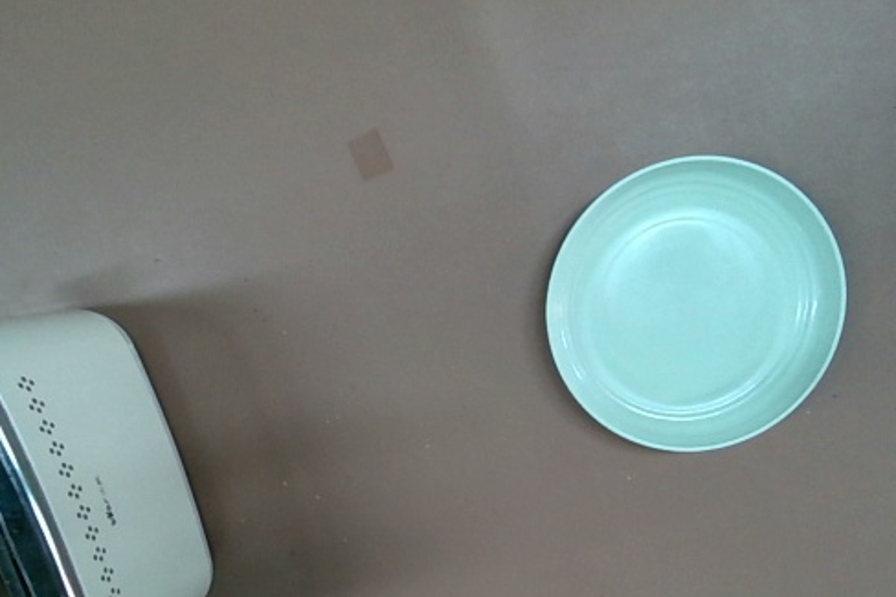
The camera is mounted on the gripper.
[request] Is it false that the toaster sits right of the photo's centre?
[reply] yes
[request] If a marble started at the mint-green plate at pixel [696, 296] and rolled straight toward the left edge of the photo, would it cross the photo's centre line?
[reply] yes
